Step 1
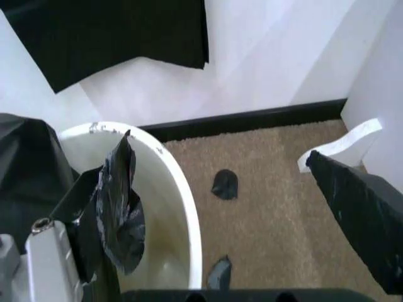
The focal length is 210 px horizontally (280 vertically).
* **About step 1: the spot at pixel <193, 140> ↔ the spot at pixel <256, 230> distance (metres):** 0.239
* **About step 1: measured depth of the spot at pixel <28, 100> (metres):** 0.464
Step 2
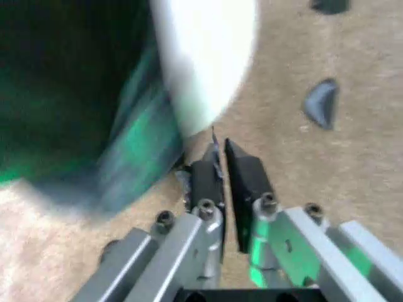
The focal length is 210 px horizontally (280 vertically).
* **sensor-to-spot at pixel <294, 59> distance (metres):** 0.365
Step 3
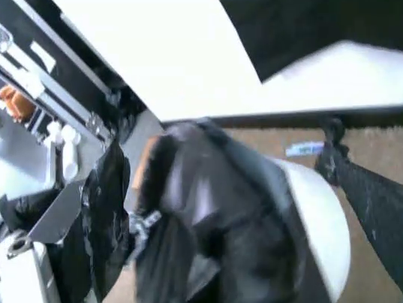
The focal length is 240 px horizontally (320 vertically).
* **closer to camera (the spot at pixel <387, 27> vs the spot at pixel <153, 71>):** spot at pixel <387, 27>
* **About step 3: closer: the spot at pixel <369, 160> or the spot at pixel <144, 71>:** spot at pixel <369, 160>
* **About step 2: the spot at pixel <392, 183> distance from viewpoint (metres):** 0.276
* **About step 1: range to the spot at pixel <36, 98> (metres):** 0.462
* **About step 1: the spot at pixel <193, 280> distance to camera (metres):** 0.173
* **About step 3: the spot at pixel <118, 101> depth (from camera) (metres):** 1.304
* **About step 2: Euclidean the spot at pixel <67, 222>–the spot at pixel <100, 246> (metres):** 0.100
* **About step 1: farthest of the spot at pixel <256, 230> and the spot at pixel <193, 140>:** spot at pixel <193, 140>
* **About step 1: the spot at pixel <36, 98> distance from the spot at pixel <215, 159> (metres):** 0.432
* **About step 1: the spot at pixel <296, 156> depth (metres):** 0.519
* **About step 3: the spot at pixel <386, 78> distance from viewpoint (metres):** 0.471
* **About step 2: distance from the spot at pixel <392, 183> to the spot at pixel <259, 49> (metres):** 0.259
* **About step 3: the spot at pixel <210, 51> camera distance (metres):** 0.640
